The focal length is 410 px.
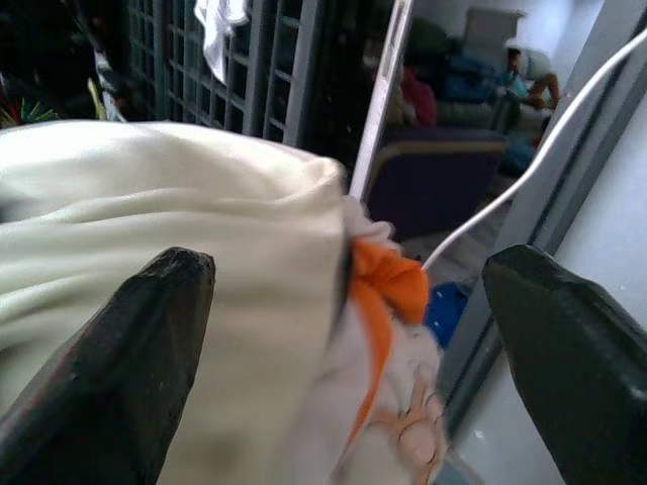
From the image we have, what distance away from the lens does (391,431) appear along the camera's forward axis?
236 millimetres

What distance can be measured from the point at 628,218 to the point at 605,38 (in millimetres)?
250

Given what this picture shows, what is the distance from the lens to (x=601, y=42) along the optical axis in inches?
20.71

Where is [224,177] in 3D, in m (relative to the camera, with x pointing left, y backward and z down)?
(0.047, -0.204, -0.028)

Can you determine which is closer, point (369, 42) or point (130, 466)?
point (130, 466)

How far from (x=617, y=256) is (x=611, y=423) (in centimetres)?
67.6

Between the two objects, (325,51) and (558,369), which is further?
(325,51)

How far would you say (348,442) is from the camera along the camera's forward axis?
0.186 m

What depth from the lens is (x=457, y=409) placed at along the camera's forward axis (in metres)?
0.859

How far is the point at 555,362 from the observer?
76 millimetres

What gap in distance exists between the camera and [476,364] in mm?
799

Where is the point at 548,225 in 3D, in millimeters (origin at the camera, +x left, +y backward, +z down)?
(-360, -639, -13)

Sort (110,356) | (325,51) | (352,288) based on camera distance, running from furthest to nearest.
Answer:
(325,51) → (352,288) → (110,356)

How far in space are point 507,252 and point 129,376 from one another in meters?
0.085

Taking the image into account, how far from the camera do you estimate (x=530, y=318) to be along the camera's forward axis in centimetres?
8.4

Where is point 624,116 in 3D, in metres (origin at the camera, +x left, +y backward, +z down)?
(-0.417, -0.556, -0.160)

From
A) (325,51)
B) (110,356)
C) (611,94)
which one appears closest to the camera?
(110,356)

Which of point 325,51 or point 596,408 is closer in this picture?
point 596,408

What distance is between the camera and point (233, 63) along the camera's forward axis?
1.225 meters

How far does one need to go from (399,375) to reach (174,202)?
18.6 cm

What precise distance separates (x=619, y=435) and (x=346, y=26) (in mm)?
1111

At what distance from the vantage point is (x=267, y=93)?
117.7 cm

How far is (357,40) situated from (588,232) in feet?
2.361
